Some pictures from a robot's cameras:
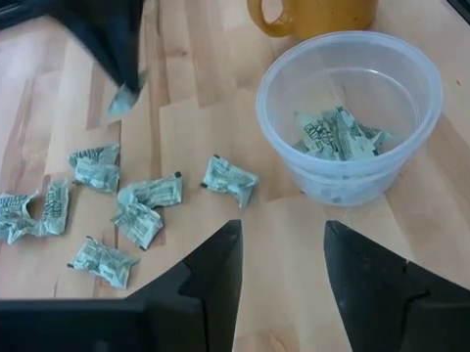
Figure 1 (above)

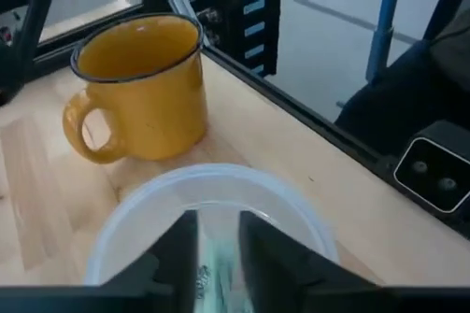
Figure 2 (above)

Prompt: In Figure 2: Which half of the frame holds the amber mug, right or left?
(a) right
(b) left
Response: (b)

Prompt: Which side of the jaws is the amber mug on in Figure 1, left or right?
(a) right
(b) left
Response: (a)

